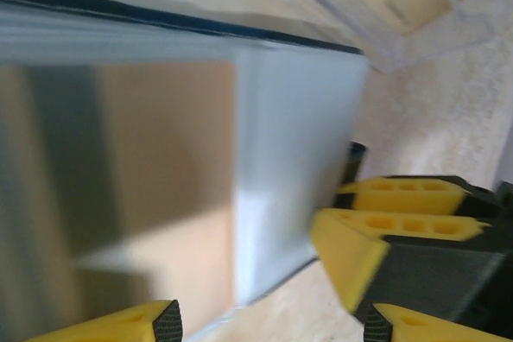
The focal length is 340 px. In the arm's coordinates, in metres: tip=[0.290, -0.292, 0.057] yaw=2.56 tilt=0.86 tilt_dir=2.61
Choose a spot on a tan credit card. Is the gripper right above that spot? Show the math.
Tan credit card: at (408, 6)
Spot straight below the gripper: (206, 275)
Offset right in the picture: about 0.105 m
Offset up in the picture: about 0.084 m
Picture right, in the arm's axes = (cos(yaw), sin(yaw)) = (cos(2.56), sin(2.56)) = (-0.836, 0.549)
Picture up, in the arm's axes = (-sin(yaw), cos(yaw)) = (-0.549, -0.836)
Move = offset right * picture right + offset up * picture up = 0.105 * (-0.836, 0.549) + 0.084 * (-0.549, -0.836) = (-0.134, -0.013) m
Target = tip + move = (0.290, -0.292) + (-0.134, -0.013) = (0.156, -0.305) m
Length of the move = sqrt((-0.134)^2 + (-0.013)^2) = 0.135 m
Lined up (within 0.02 m)? 0.135 >= 0.02, so no
